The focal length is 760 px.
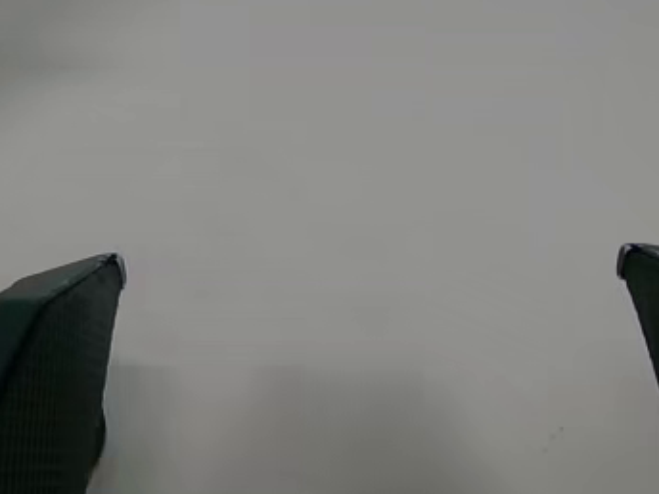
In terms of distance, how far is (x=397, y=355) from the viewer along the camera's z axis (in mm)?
177

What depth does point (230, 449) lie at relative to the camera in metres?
0.153

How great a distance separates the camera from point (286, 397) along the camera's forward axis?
0.165 m

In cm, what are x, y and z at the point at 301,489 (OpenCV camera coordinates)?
(-0.6, 4.7, 14.9)

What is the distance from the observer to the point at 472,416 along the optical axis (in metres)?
0.165

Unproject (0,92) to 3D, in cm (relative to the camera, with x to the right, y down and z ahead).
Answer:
(-11.0, -5.2, 24.6)

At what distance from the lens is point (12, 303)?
7.6 cm

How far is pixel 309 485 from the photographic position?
0.150 metres

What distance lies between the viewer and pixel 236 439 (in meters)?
0.155

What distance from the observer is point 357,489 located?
0.492ft

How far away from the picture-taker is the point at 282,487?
0.487ft
